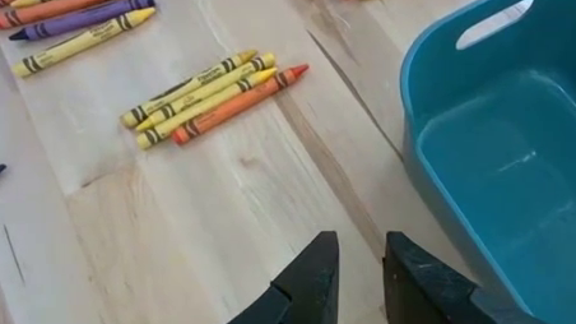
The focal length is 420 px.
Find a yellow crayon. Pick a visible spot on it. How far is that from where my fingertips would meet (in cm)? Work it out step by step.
Where the fingertips would meet: at (368, 257), depth ≈ 10.9 cm
Yellow crayon: at (129, 21), depth ≈ 26.5 cm
Ahead = object depth - fingertip depth = 26.5 - 10.9 = 15.6 cm
Right of the fingertips ≈ -13.9 cm
Down from the fingertips ≈ -12.5 cm
Total distance = √(ahead² + right² + down²) = √(15.6² + (-13.9)² + (-12.5)²) = 24.3 cm
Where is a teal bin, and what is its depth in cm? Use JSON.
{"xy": [574, 116], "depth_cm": 24.5}
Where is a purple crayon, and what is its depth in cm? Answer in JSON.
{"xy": [94, 15], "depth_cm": 26.5}
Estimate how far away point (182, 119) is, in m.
0.241
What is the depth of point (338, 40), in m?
0.268
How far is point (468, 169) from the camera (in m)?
0.236
